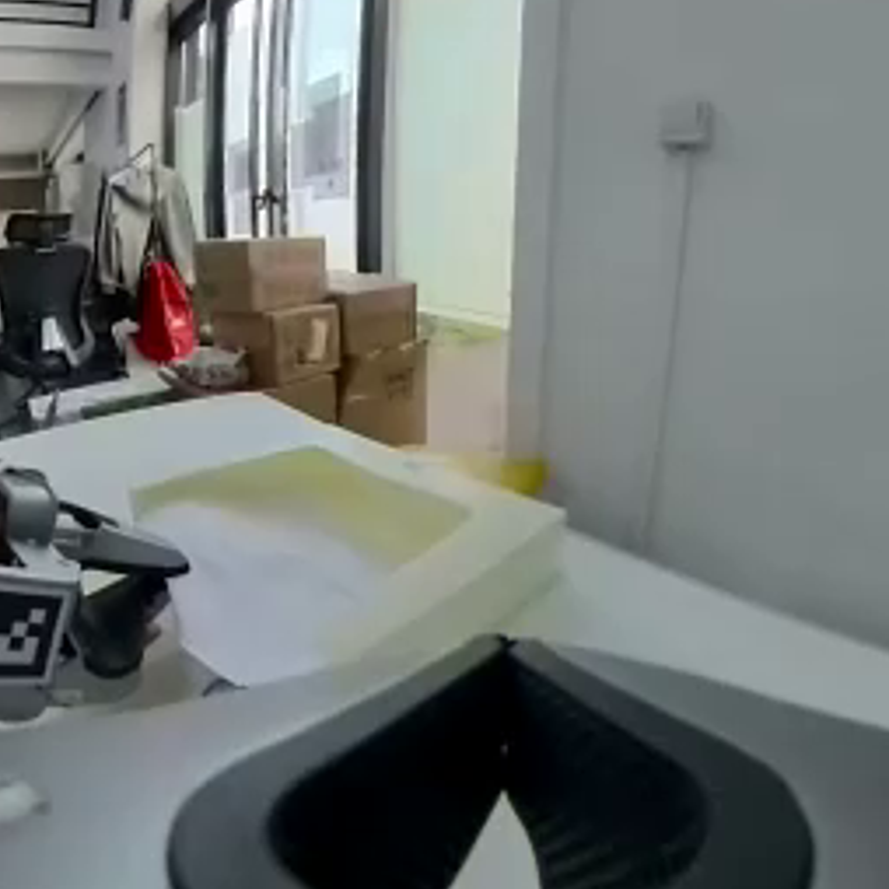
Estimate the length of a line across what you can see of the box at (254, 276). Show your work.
Physical span ~ 31.9 cm
Opposite edges: (197, 276), (327, 276)
Span in pixels = 327 - 197 = 130 px
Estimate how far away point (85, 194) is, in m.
3.73
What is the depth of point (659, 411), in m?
0.98
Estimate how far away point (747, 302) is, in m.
0.84
